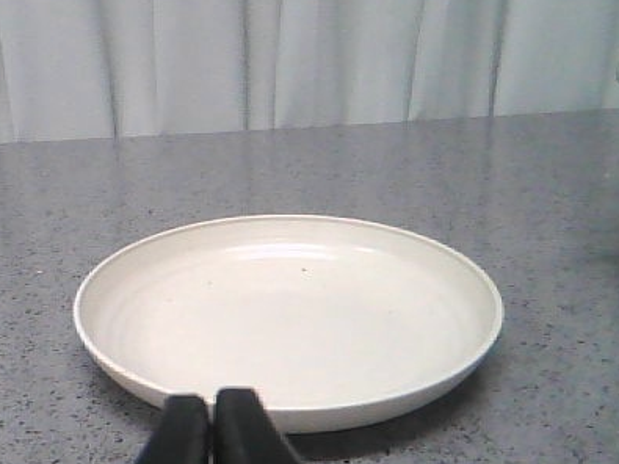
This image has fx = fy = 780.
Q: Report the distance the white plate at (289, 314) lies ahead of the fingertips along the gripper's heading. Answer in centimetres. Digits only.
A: 25.2
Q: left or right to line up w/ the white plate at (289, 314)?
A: right
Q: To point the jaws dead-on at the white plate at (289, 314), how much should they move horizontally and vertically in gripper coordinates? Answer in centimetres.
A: right 4.6, down 10.4
